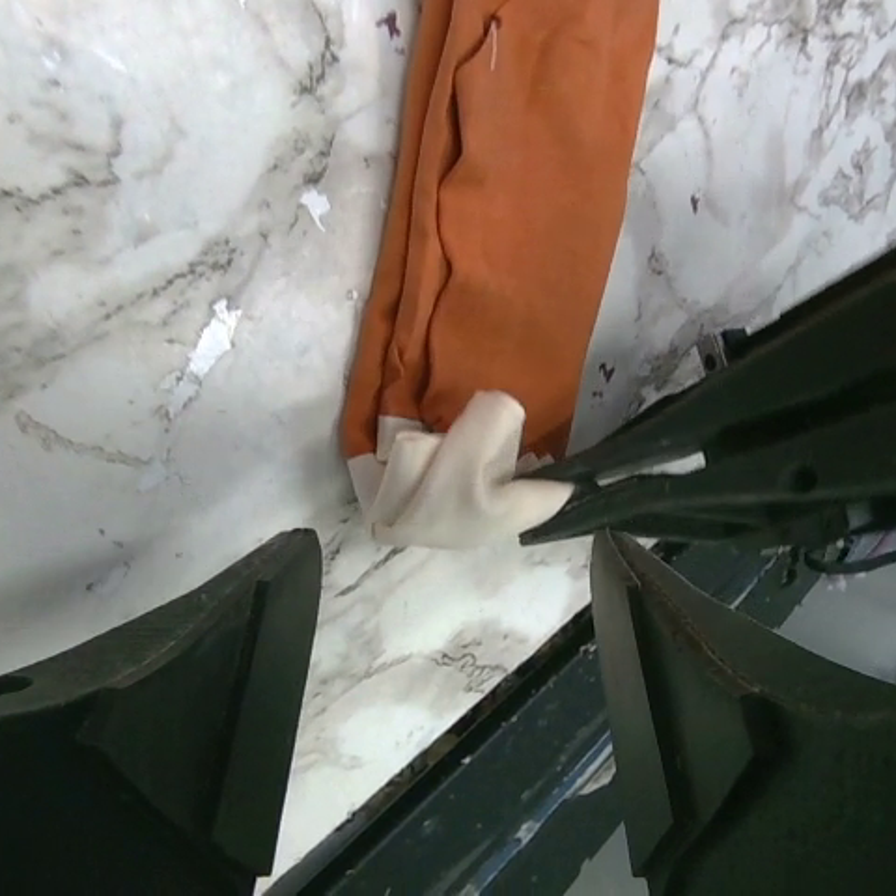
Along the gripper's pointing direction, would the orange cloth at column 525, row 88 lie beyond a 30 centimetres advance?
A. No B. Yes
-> A
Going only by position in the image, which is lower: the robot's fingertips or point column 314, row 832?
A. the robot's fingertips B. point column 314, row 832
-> B
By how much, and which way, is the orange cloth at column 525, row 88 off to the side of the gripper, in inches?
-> Right: 0.7 inches.
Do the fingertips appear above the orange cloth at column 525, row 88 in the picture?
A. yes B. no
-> B
